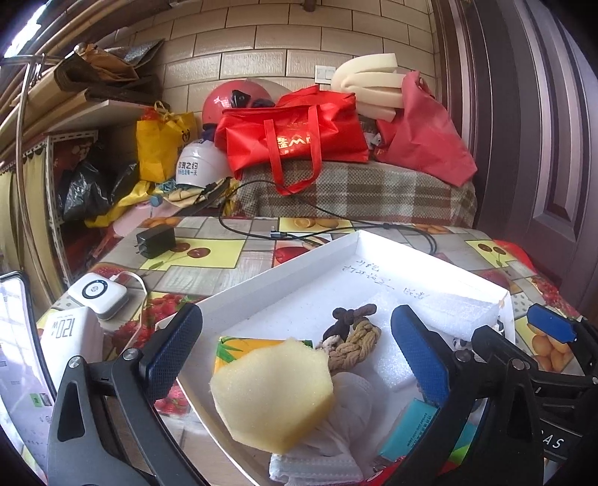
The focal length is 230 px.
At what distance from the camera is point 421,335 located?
7.8 centimetres

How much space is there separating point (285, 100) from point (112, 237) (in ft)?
2.407

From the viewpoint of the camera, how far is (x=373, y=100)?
0.575 m

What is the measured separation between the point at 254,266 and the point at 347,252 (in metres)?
0.134

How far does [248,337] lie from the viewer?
194 millimetres

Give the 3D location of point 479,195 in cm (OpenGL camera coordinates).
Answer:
(61.5, 16.7, -57.8)

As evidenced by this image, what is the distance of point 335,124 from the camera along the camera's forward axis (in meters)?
0.509

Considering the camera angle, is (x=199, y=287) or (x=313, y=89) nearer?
(x=199, y=287)

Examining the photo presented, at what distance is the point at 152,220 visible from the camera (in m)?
0.458

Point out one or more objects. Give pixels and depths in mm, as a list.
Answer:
- yellow sponge (273, 393): 96 mm
- white tray (277, 273): 237 mm

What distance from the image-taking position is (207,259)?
33.5 cm

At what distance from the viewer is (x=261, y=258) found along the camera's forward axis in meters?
0.343

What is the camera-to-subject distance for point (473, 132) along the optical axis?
21.76 inches

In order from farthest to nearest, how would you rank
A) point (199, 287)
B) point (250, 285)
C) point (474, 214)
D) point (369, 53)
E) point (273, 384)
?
1. point (369, 53)
2. point (474, 214)
3. point (199, 287)
4. point (250, 285)
5. point (273, 384)

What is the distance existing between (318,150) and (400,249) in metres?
0.323

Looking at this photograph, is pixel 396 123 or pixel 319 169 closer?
pixel 319 169

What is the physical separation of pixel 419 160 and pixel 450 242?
25.9 cm

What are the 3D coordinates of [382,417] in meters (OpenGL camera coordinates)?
(0.063, -0.126, -0.124)
